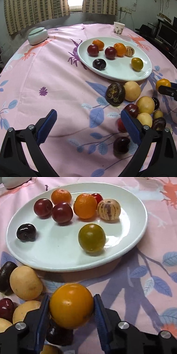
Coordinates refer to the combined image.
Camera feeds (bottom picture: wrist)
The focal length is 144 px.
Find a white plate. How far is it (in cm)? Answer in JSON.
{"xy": [133, 240], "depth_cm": 16.9}
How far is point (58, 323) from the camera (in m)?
0.109
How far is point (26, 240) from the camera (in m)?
0.248
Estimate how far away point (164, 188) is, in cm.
28.9
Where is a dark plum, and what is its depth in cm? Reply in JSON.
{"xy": [26, 232], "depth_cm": 23.2}
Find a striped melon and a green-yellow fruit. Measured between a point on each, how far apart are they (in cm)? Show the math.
Striped melon: at (108, 209), depth: about 21.8 cm
Green-yellow fruit: at (91, 237), depth: about 18.4 cm
Gap in the image plane: about 6.4 cm
Depth gap = 21.8 - 18.4 = 3.4 cm
Total distance = sqrt(gap in the image plane^2 + depth gap^2) = sqrt(6.4^2 + 3.4^2) = 7.2 cm
